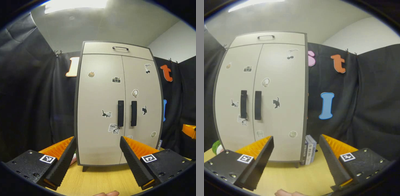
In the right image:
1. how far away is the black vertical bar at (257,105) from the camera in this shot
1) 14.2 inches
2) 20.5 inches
1)
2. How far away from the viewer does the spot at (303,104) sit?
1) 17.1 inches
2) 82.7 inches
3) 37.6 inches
1)
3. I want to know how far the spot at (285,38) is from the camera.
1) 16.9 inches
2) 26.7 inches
1)
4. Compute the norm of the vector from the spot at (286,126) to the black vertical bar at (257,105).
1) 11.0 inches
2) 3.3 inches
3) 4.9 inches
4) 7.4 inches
4)
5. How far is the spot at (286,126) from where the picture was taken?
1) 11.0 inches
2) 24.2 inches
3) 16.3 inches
3)
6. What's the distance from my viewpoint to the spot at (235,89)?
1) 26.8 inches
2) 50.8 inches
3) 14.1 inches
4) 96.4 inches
3)
